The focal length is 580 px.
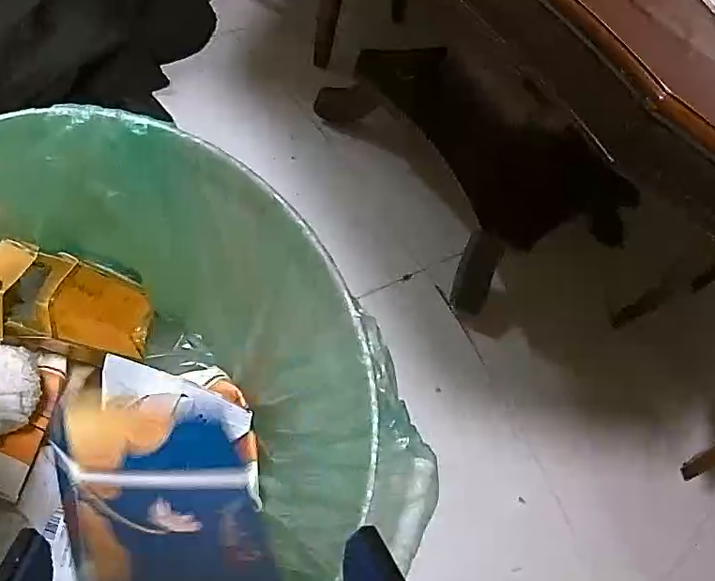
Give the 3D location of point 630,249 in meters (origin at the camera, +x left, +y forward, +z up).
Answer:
(-0.694, 1.341, 0.127)

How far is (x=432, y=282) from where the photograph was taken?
1129 mm

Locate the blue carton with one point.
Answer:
(200,576)

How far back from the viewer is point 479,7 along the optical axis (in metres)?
0.413

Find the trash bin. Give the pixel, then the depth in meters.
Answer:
(294, 274), 0.223 meters

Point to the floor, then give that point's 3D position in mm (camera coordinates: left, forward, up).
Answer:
(527, 500), at (-324, 966, -356)

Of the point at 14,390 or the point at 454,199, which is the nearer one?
the point at 14,390

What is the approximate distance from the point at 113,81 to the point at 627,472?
1.349 m

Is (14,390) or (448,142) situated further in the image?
(448,142)

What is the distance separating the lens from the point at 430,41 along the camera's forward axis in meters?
1.536

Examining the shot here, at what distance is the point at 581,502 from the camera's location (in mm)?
994

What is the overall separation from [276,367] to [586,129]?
0.284m

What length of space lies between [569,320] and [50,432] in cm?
110.7

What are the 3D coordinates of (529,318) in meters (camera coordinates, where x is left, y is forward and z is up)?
(-0.356, 1.151, -0.046)

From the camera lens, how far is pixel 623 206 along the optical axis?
1308 mm

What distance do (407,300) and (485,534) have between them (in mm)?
445

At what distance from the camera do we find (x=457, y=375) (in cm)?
104.5

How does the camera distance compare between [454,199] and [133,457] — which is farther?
[454,199]

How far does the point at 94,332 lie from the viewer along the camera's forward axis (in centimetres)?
28.7

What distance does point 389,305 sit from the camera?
1.078 m
